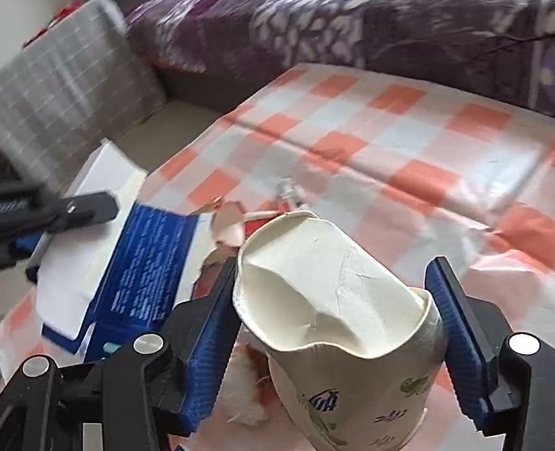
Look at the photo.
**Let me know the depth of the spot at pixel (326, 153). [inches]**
16.6 inches, roughly.

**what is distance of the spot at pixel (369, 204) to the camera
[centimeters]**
Roughly 35.8 centimeters from the viewpoint.

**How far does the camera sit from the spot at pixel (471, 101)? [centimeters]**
Depth: 39.9 centimeters.

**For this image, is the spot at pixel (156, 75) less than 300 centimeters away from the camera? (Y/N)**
Y

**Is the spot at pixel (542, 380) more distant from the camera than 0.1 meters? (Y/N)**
N

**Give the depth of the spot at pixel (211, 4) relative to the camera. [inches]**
Somewhere near 36.0 inches.

